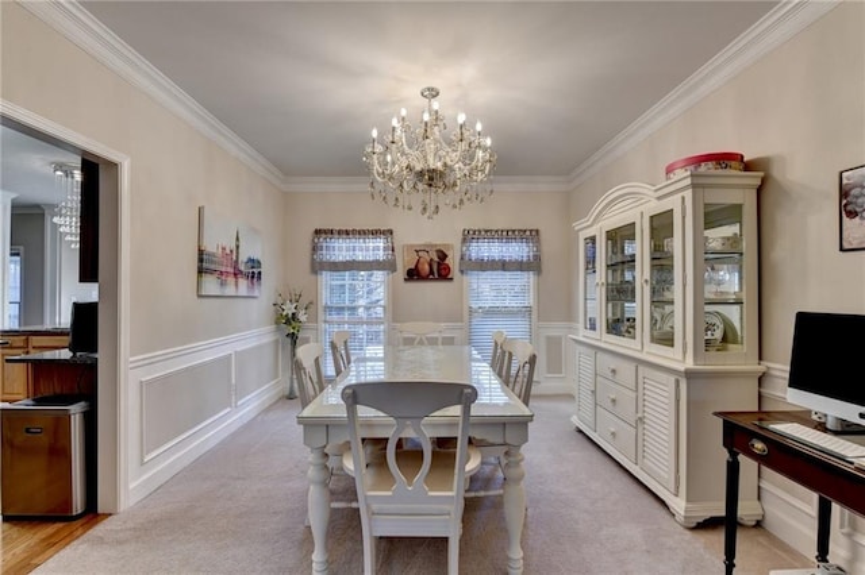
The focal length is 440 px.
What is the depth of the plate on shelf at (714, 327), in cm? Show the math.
Edge pixels: (714, 310), (714, 345)
Real size ≈ 19.8 cm
Size in the image = 345 - 310 = 35 px
Distance = focal length × real size / size in the image = 440 × 19.8 / 35 = 248.9 cm
